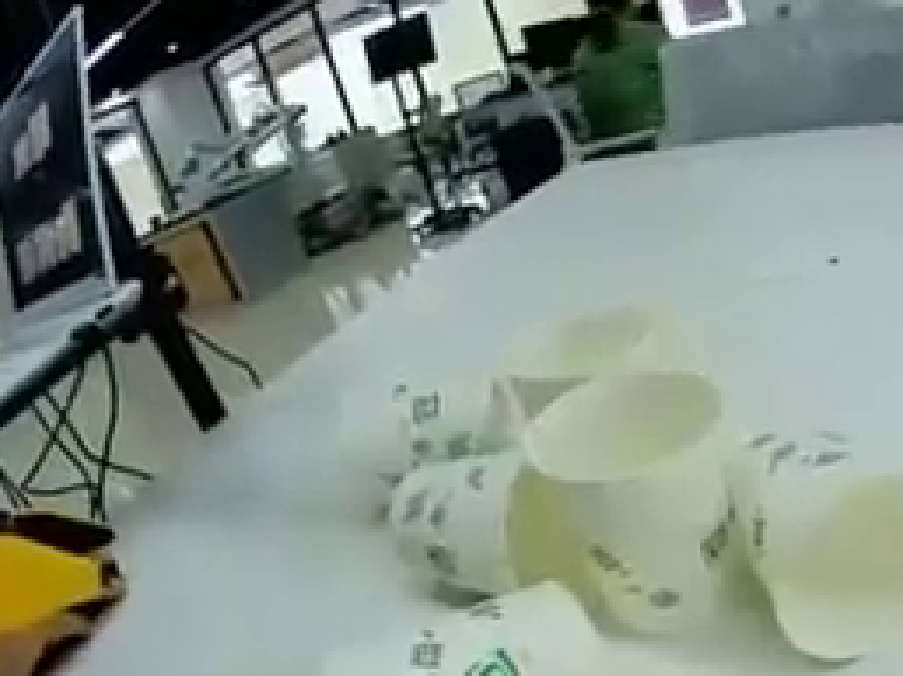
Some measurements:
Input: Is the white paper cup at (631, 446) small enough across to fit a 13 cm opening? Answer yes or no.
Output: Yes
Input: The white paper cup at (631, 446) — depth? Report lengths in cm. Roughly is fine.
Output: ~28 cm
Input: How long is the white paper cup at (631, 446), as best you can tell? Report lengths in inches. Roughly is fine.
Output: ~4 in
